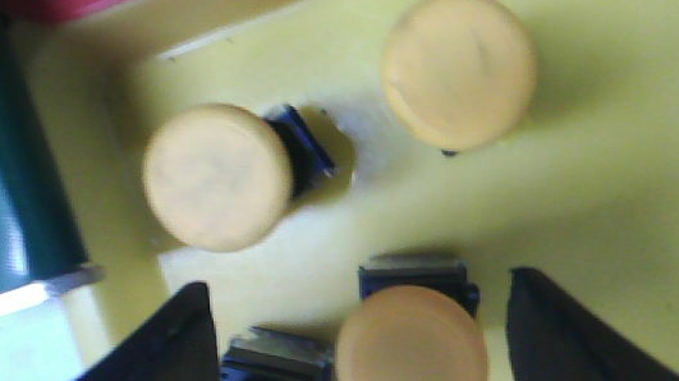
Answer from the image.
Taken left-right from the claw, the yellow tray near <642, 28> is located 9.6 cm to the right.
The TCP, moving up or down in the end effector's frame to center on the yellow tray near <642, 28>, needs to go 3.4 cm up.
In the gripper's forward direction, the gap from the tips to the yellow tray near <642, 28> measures 12.5 cm.
